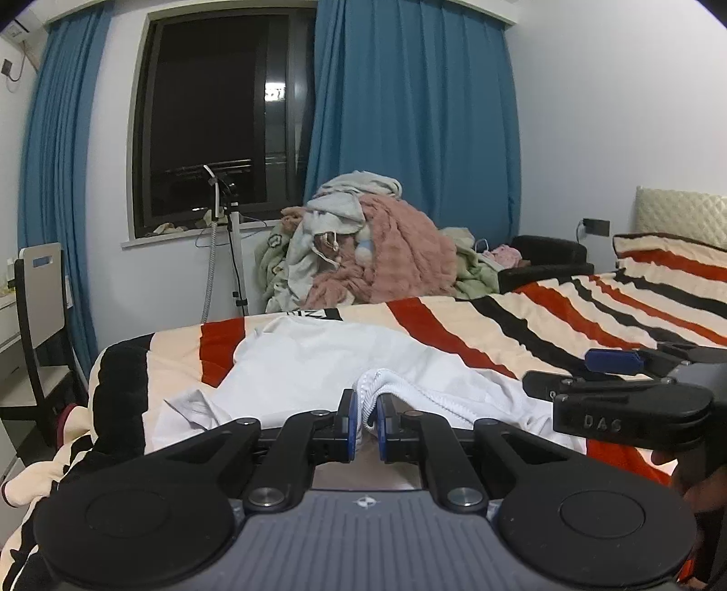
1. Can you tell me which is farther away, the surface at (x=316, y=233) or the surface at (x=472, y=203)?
surface at (x=472, y=203)
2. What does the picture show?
A black gripper is at a white garment on a striped bed, with a pile of fabrics, a window and blue curtains behind it.
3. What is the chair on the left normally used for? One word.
Sitting
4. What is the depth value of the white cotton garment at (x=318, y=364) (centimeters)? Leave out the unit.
52
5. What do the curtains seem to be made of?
Blue fabric
